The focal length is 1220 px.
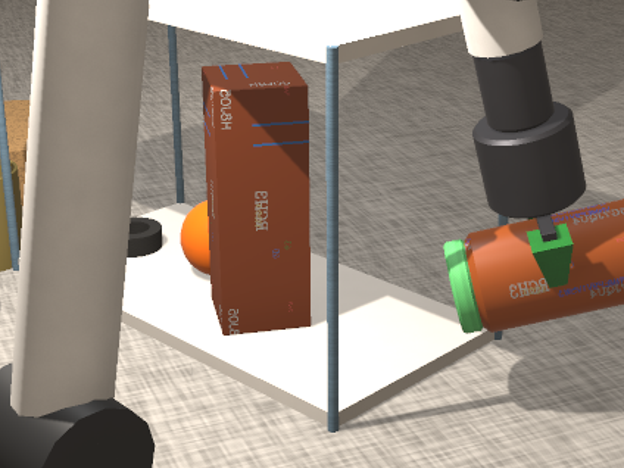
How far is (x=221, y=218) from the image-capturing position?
0.959m

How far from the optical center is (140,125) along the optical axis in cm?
156.6

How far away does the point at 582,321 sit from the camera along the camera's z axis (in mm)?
1041

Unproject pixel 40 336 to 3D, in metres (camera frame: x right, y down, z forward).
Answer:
(-0.128, 0.048, 0.583)

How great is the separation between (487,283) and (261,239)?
8.13 inches

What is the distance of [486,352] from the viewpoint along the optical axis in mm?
992

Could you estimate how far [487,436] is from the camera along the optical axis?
875 millimetres

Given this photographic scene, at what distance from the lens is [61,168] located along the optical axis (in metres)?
0.560

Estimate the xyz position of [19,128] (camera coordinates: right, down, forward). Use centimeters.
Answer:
(-30.7, -11.1, 129.6)

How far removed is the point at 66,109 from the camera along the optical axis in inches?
21.76

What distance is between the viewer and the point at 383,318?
1.024m

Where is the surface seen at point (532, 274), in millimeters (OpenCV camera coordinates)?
(153, 28, 845)

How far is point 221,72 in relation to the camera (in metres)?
0.966
